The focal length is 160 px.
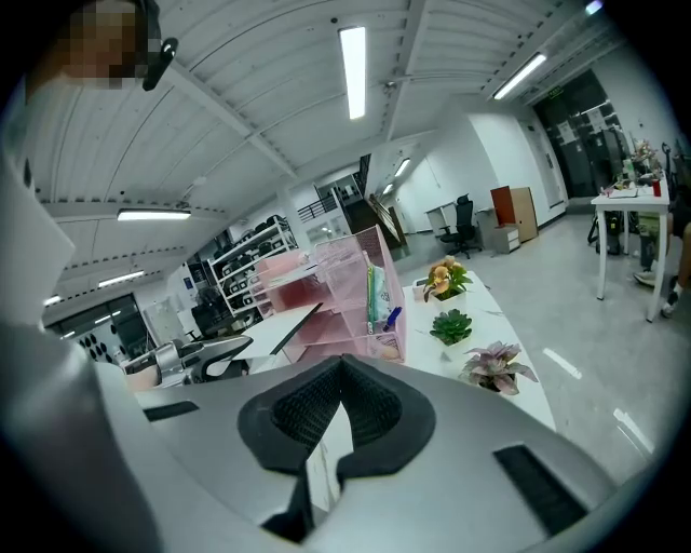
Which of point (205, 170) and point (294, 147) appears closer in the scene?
point (205, 170)

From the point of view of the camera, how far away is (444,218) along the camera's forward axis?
11.202 feet

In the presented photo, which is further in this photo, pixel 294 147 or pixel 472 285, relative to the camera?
pixel 294 147

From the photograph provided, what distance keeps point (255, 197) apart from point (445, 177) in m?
4.302

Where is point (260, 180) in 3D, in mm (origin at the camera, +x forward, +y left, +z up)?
(2811, 1675, 1870)

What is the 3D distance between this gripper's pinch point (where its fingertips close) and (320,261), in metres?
0.220

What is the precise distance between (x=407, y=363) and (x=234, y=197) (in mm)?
3984

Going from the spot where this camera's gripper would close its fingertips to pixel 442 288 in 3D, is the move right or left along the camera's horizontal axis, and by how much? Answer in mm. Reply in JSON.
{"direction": "right", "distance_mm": 225}

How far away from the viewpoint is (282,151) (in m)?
2.265

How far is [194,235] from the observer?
128.83 inches

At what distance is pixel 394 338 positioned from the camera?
31.0cm

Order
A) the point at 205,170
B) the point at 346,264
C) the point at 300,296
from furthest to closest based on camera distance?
the point at 205,170 > the point at 300,296 > the point at 346,264

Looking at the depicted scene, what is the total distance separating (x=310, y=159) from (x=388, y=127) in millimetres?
1599

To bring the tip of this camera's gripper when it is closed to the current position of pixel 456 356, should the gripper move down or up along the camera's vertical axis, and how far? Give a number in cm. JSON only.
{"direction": "down", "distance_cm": 9.8}

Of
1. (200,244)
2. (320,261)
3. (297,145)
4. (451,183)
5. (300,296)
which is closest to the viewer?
(320,261)

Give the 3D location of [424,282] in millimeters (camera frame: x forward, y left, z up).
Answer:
(528, -277, -29)

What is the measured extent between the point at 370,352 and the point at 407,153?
505.3 cm

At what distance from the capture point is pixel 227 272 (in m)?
3.309

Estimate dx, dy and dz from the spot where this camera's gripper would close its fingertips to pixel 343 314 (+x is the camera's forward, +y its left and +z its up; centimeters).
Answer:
(20.7, -0.6, -2.7)

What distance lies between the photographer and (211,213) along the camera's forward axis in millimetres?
2822

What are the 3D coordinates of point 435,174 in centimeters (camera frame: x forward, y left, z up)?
(332.0, -223.2, 243.3)

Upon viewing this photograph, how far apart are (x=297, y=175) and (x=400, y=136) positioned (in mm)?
2262

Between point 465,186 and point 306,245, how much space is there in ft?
11.662

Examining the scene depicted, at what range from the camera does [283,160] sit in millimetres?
2356

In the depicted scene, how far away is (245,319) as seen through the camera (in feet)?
10.237

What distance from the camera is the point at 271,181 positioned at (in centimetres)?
303.7

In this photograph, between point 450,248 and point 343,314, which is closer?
point 343,314
